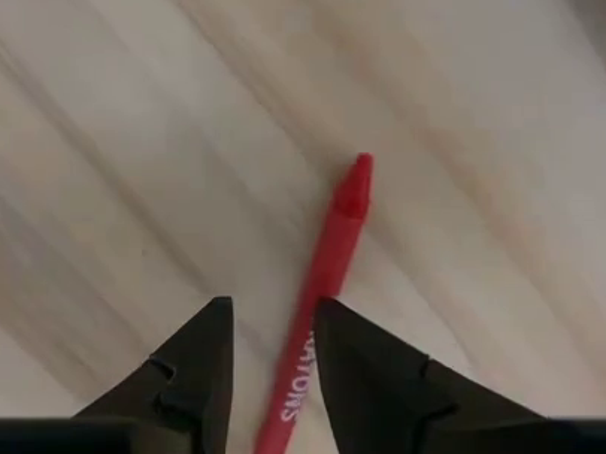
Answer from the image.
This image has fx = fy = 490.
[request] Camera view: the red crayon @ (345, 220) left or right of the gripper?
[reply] right
